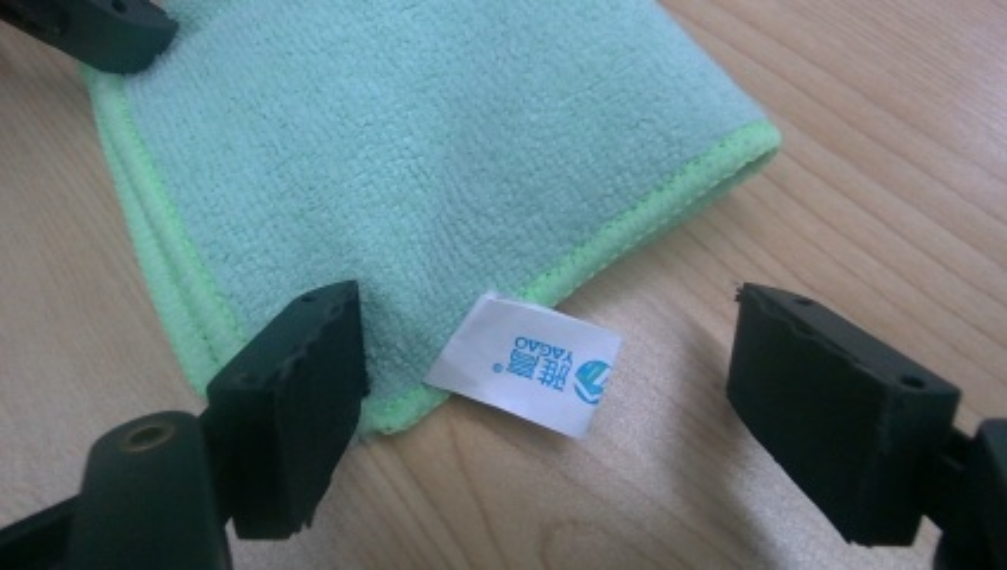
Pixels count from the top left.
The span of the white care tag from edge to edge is 2.8 centimeters.
